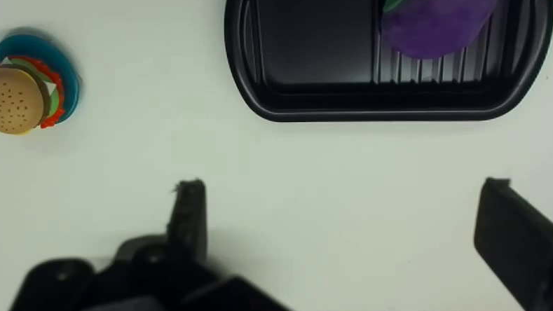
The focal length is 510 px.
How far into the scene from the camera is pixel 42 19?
496mm

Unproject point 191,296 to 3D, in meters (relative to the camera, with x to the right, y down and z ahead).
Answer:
(-0.016, 0.026, 0.094)

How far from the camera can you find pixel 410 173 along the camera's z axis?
1.728 ft

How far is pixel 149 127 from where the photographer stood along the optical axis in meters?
0.540

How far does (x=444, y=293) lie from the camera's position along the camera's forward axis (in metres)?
0.592

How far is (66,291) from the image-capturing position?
0.100 metres

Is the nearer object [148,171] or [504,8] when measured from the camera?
[504,8]

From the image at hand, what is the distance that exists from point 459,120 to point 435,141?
0.047m

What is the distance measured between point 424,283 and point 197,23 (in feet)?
1.228

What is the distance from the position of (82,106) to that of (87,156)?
0.206ft

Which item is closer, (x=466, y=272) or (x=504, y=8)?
(x=504, y=8)

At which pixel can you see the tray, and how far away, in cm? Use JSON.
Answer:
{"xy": [315, 23], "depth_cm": 46.3}

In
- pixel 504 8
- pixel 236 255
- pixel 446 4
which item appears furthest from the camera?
pixel 236 255

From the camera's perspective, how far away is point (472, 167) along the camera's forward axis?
0.515m

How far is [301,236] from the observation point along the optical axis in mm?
581

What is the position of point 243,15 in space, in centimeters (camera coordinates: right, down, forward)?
(-2.9, -12.1, 43.9)

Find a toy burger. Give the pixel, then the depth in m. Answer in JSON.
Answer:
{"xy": [10, 101], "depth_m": 0.475}

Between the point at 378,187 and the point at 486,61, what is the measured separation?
0.525 feet

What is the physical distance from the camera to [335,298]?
2.019 ft
